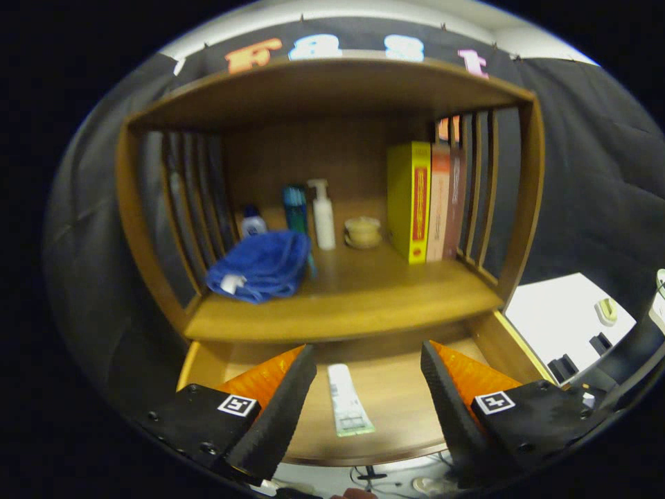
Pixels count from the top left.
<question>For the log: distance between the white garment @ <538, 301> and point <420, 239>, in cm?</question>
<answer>not in frame</answer>
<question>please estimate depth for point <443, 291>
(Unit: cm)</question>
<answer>36</answer>
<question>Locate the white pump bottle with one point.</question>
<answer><322, 214></answer>
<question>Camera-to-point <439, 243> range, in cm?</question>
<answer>46</answer>
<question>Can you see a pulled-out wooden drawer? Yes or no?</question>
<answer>yes</answer>
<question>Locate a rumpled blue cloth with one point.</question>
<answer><260, 267></answer>
